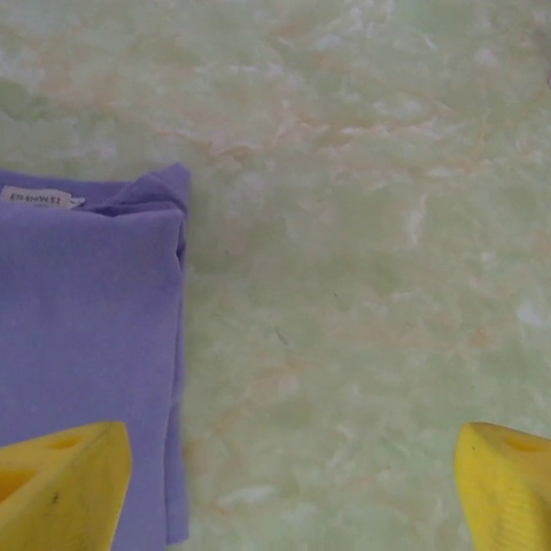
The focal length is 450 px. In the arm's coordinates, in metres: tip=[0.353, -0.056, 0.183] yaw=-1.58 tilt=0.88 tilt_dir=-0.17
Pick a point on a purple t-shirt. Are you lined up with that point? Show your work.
Purple t-shirt: pixel (49, 307)
Spot straight below the gripper: (234, 431)
Offset right in the picture ≈ -0.097 m
Offset up in the picture ≈ 0.056 m
Picture right, in the arm's axes = (cos(yaw), sin(yaw)) = (cos(-1.58), sin(-1.58)) = (-0.009, -1.000)
Picture up, in the arm's axes = (-sin(yaw), cos(yaw)) = (1.000, -0.009)
Move = offset right × picture right + offset up × picture up = -0.097 × (-0.009, -1.000) + 0.056 × (1.000, -0.009) = (0.057, 0.096) m
Target = tip + move = (0.353, -0.056) + (0.057, 0.096) = (0.410, 0.040) m
Length of the move = √(0.057² + 0.096²) = 0.112 m
Lined up (within 0.02 m)? 0.112 ≥ 0.02, so no
